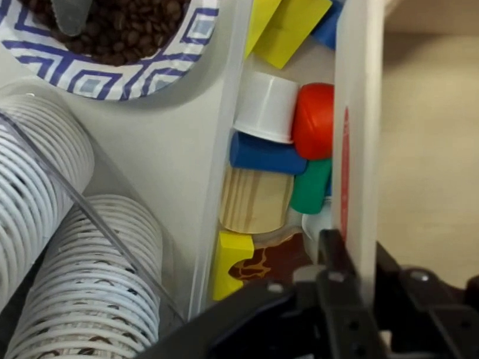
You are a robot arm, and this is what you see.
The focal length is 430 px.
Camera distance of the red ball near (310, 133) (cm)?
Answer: About 33.1 centimetres.
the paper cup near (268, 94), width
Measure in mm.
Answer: It's about 43 millimetres across.
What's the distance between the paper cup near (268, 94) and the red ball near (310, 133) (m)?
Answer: It comes to 0.044 metres.
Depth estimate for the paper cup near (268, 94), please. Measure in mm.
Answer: 314 millimetres or so.
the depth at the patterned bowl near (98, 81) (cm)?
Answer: I'd estimate 30.4 centimetres.
